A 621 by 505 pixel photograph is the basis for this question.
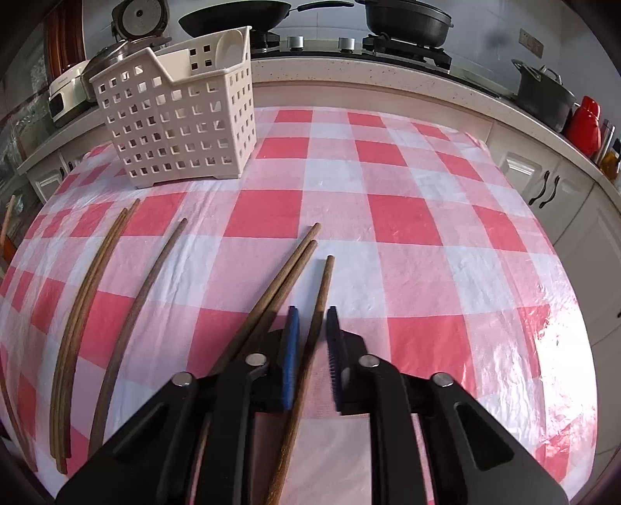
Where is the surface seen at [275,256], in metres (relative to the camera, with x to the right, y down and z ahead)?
(-0.025, -0.001, 0.163)

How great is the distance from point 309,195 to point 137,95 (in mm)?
191

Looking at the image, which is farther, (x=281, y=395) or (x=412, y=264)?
(x=412, y=264)

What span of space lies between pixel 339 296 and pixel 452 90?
16.38 inches

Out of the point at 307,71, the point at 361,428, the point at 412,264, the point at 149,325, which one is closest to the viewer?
the point at 361,428

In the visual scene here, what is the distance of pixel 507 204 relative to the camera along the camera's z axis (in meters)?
0.216

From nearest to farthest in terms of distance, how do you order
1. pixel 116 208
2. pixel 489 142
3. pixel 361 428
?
pixel 361 428
pixel 116 208
pixel 489 142

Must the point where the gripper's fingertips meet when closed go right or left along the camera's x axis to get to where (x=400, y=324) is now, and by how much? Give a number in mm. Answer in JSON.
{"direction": "right", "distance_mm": 52}

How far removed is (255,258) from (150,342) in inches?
3.63

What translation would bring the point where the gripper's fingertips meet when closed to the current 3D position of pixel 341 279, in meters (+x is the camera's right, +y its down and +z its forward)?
(0.018, -0.022, 0.023)

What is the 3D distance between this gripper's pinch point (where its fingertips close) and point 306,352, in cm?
1.7

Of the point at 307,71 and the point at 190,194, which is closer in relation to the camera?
the point at 190,194

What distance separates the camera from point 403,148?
0.900 ft

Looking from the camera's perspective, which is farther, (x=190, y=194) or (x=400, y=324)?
(x=190, y=194)

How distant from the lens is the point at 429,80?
0.938ft

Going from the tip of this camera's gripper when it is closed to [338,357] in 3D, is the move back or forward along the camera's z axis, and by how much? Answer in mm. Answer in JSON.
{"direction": "back", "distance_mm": 56}

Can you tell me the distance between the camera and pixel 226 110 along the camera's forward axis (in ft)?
0.529

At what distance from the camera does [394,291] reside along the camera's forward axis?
14.7cm

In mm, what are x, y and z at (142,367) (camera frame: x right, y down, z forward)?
(-104, 68, 109)

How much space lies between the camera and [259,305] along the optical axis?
13.6cm

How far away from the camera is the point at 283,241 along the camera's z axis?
0.562 feet

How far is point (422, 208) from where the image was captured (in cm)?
19.9

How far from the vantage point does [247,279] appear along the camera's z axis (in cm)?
15.1

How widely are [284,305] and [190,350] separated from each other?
0.208ft

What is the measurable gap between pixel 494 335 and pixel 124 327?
0.834 feet

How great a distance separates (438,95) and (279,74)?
273 millimetres

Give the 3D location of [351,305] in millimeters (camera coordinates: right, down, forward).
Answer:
(24, 29, 141)
